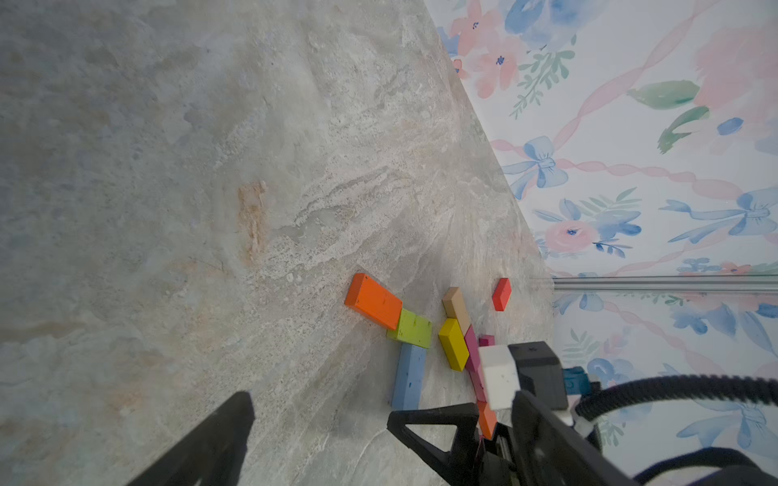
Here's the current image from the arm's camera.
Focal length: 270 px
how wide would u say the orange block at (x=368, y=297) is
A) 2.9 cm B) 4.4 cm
A
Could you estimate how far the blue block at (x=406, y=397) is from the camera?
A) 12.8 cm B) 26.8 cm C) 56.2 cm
B
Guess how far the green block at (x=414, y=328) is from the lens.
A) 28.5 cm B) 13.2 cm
A
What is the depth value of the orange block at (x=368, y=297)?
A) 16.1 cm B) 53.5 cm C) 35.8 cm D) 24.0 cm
D
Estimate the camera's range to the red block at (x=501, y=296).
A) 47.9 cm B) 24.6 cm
A
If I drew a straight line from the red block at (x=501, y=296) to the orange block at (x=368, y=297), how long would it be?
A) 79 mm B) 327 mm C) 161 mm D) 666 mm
B
